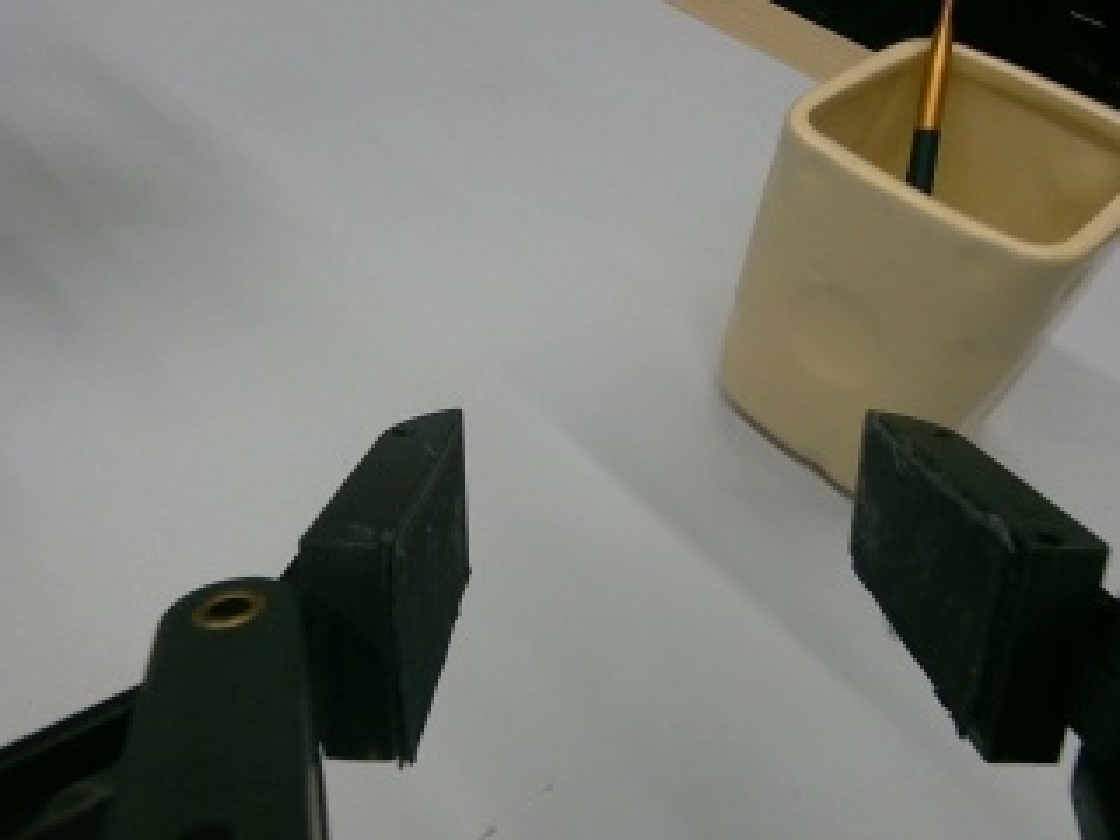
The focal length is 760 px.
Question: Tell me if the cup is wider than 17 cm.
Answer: No

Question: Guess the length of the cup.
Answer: 13.1 cm

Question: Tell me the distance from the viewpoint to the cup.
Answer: 19.0 cm

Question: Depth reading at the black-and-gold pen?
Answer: 22.4 cm

